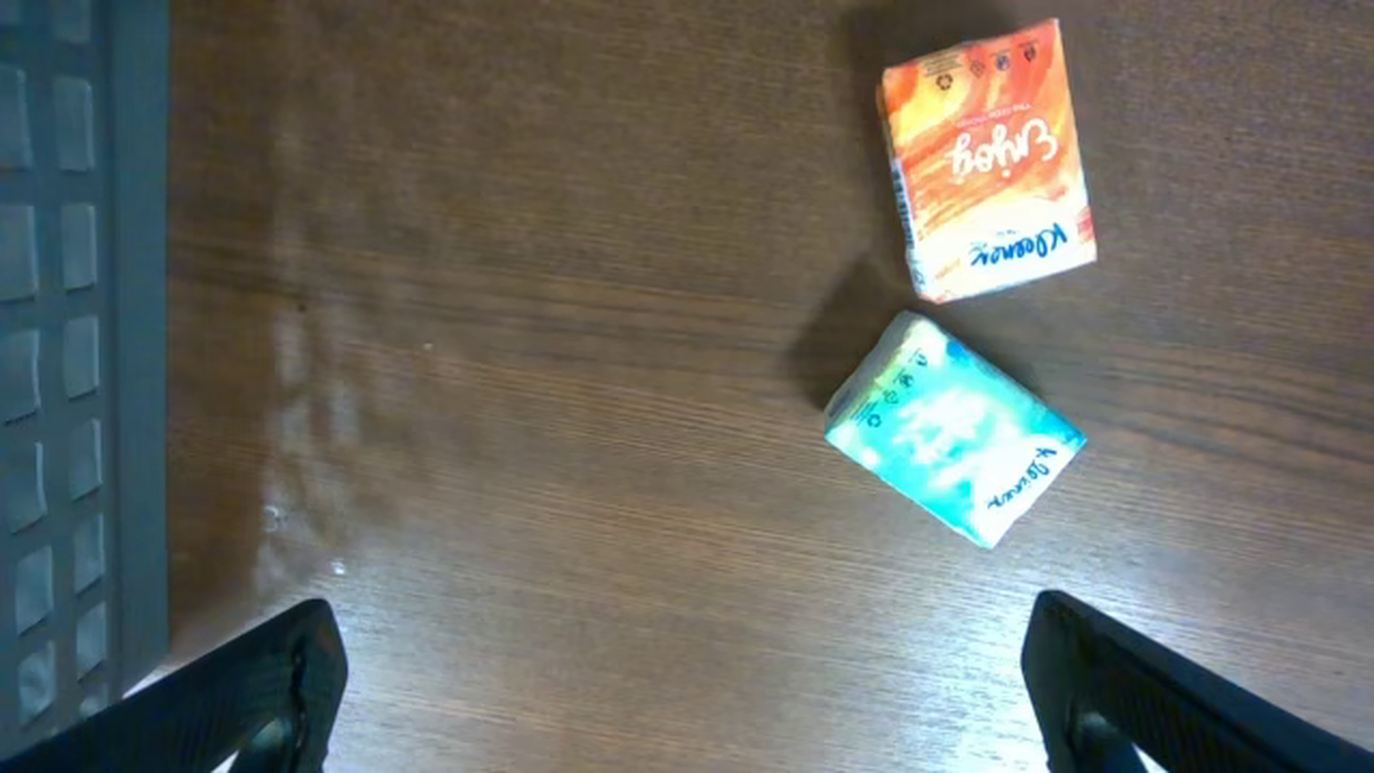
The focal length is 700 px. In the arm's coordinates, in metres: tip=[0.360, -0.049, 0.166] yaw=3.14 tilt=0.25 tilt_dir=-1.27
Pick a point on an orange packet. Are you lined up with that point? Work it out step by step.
Orange packet: at (975, 106)
Spot straight below the gripper: (723, 377)
Error right in the image ≈ 0.077 m
Error up in the image ≈ 0.092 m
Image right, in the arm's axes = (cos(yaw), sin(yaw)) = (cos(3.14), sin(3.14)) = (-1.000, 0.002)
Image up, in the arm's axes = (-sin(yaw), cos(yaw)) = (-0.002, -1.000)
Move = error right × image right + error up × image up = 0.077 × (-1.000, 0.002) + 0.092 × (-0.002, -1.000) = (-0.077, -0.092) m
New position = tip + move = (0.360, -0.049) + (-0.077, -0.092) = (0.283, -0.141) m
Distance to move = √((-0.077)² + (-0.092)²) = 0.120 m
Lined up (within 0.02 m)? 0.120 ≥ 0.02, so no
